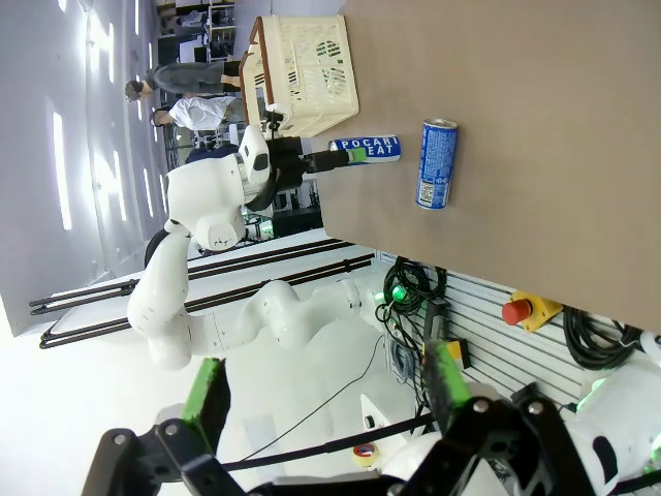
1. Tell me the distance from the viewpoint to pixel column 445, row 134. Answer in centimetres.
50.0 cm
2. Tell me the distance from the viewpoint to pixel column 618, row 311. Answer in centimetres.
31.6 cm
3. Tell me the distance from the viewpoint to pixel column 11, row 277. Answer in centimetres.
193.5 cm
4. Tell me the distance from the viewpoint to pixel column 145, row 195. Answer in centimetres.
560.3 cm
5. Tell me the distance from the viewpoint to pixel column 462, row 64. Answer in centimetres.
46.5 cm
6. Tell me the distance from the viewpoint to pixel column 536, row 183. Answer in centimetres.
40.2 cm
